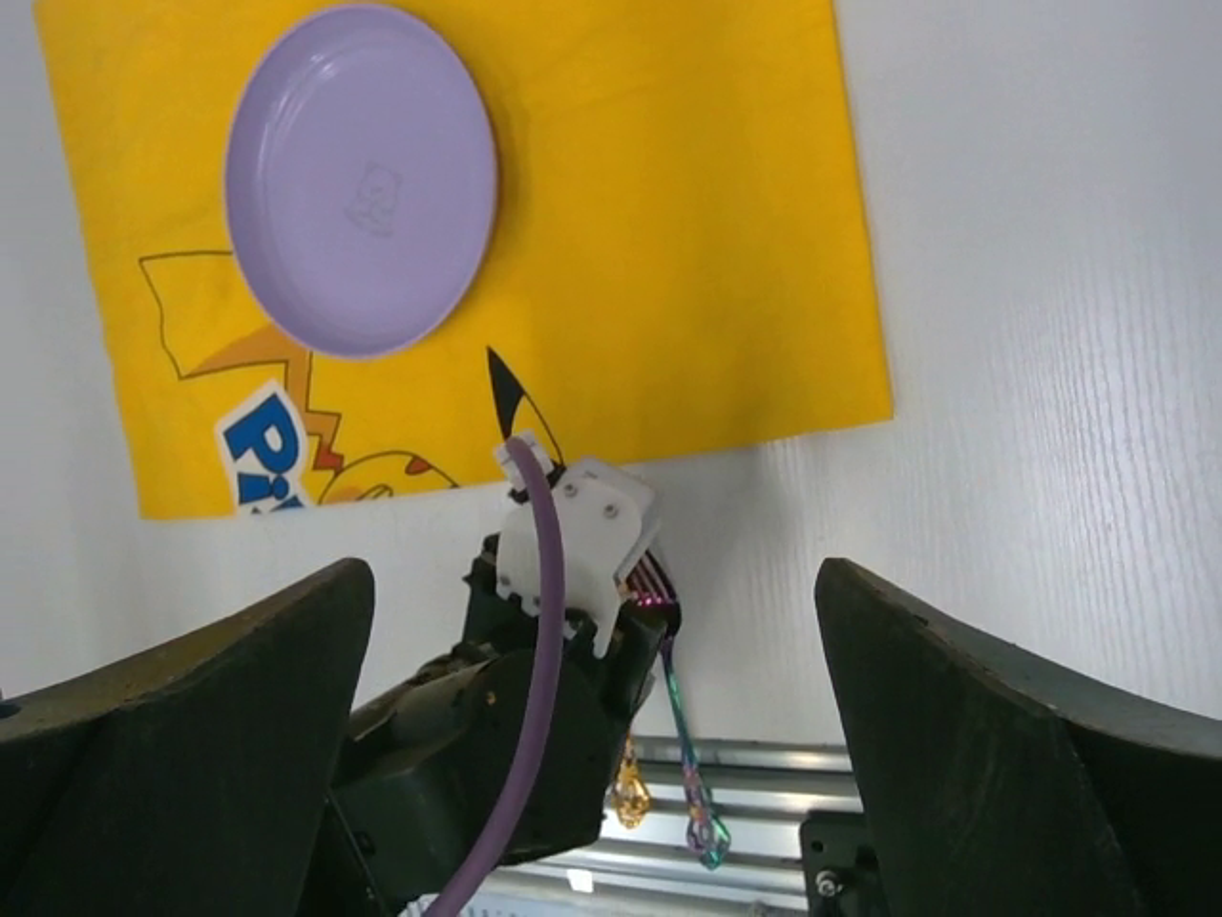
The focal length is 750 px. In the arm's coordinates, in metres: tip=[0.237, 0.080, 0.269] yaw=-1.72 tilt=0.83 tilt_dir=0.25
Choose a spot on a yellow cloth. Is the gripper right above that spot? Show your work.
Yellow cloth: at (673, 291)
Going straight down, the gripper lands at: (792, 450)
Offset right in the image: about -0.065 m
Offset up in the image: about 0.082 m
Image right, in the arm's axes = (cos(yaw), sin(yaw)) = (cos(-1.72), sin(-1.72)) = (-0.149, -0.989)
Image up, in the arm's axes = (-sin(yaw), cos(yaw)) = (0.989, -0.149)
Move = offset right * image right + offset up * image up = -0.065 * (-0.149, -0.989) + 0.082 * (0.989, -0.149) = (0.091, 0.052) m
Goal = tip + move = (0.237, 0.080) + (0.091, 0.052) = (0.328, 0.132) m
Distance to move = sqrt(0.091^2 + 0.052^2) = 0.105 m
Lined up (within 0.02 m)? 0.105 >= 0.02, so no
